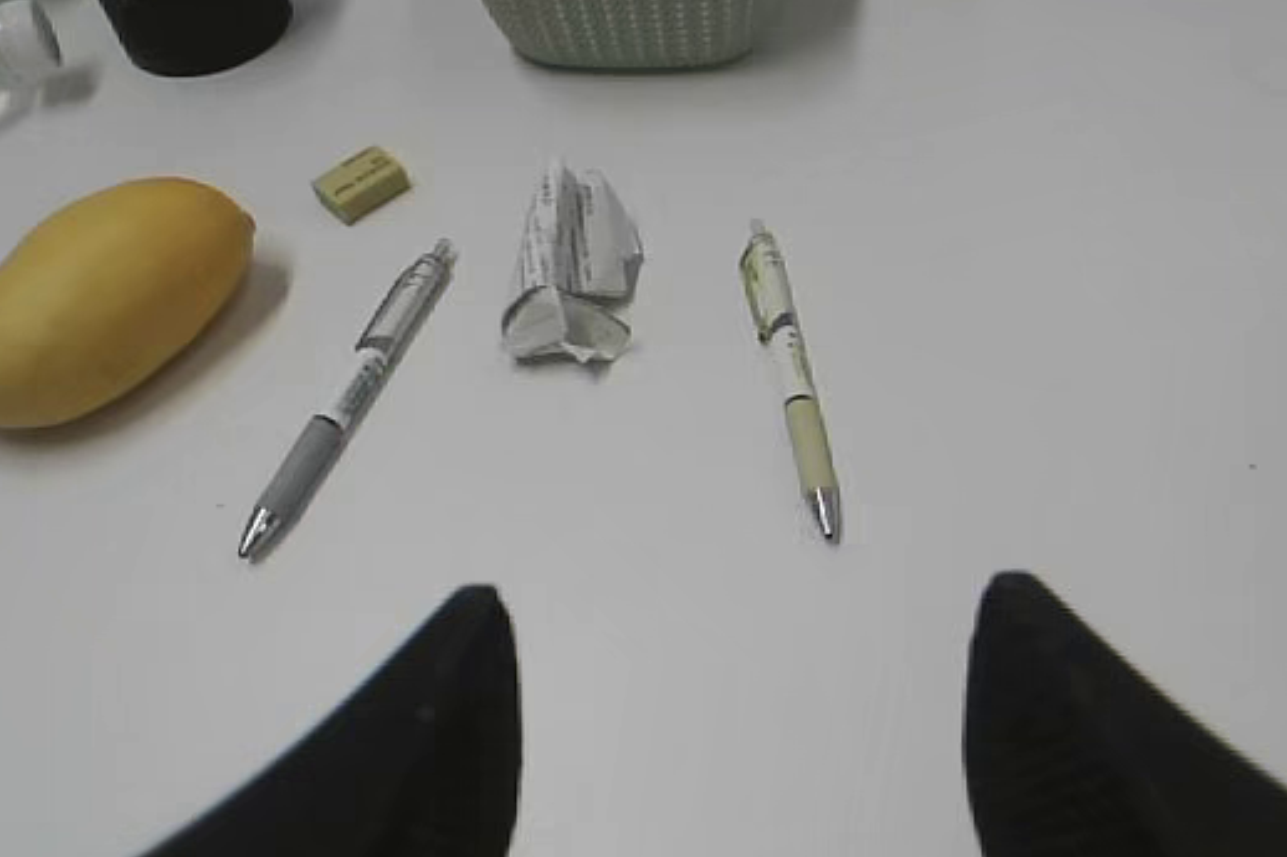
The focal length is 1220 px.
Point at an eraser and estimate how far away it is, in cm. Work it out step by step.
Location: (368, 177)
Endpoints: (326, 205), (396, 162)
Span in pixels = √((396 − 326)² + (205 − 162)²) = 82 px
Actual span ≈ 3.3 cm
Depth = focal length × actual span ÷ span in pixels = 1220 × 3.3 ÷ 82 = 49.1 cm
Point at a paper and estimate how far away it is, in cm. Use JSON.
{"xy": [580, 264], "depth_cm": 44.2}
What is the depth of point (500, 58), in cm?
55.2
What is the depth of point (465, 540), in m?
0.398
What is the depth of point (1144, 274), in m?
0.457
